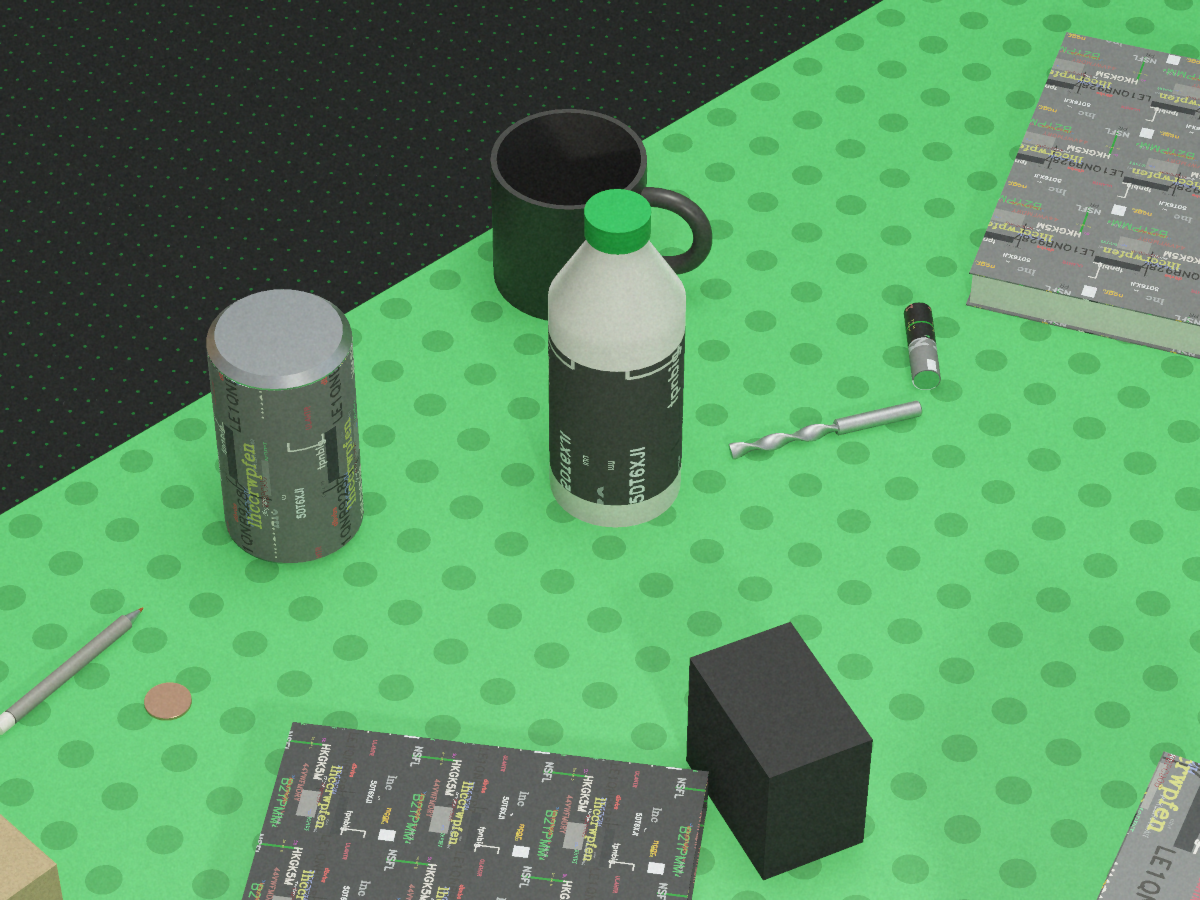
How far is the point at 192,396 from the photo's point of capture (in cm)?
284.9

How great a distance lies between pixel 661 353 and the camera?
1.532m

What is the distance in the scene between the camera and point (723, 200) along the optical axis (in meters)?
1.772

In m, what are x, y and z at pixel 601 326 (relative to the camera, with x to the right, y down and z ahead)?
(0.001, -0.056, 1.516)

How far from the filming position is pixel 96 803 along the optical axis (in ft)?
4.858

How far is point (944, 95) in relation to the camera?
72.25 inches

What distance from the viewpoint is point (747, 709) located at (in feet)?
4.690

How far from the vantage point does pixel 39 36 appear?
3200mm

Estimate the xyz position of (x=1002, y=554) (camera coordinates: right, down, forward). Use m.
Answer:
(0.190, 0.049, 1.590)

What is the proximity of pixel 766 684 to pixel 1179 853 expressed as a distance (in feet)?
0.799

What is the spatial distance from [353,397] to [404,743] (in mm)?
168

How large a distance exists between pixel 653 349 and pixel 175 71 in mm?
1718

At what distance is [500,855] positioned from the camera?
1.429 meters

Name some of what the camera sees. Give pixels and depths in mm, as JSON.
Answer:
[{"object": "block", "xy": [778, 750], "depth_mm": 1413}, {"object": "mug", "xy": [567, 175], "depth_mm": 1733}]

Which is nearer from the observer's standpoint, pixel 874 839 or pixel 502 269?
pixel 874 839

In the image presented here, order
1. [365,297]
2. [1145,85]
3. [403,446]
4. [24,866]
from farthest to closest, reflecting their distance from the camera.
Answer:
[365,297] > [1145,85] > [403,446] > [24,866]

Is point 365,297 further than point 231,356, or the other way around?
point 365,297

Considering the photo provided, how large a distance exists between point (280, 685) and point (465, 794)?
0.406 feet
